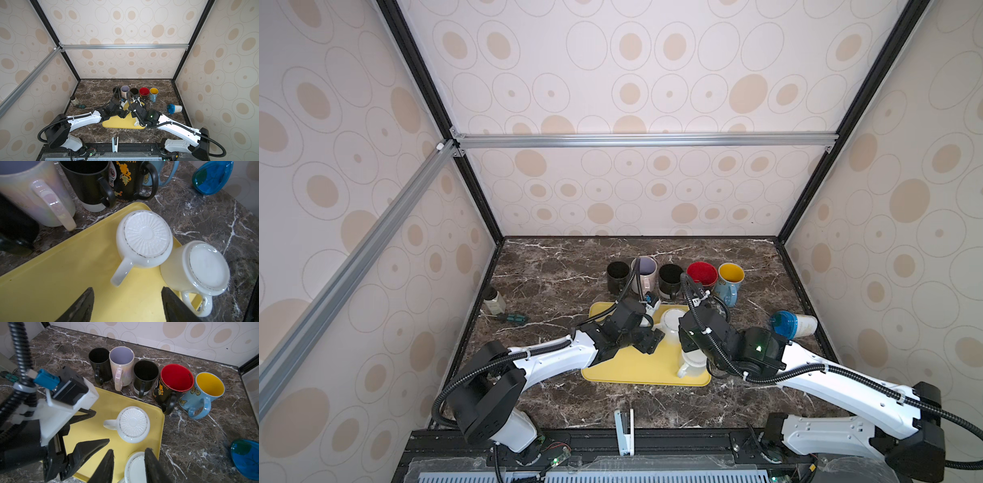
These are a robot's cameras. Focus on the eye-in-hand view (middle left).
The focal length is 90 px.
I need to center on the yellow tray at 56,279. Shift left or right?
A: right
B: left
B
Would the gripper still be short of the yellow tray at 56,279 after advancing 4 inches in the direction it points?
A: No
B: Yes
A
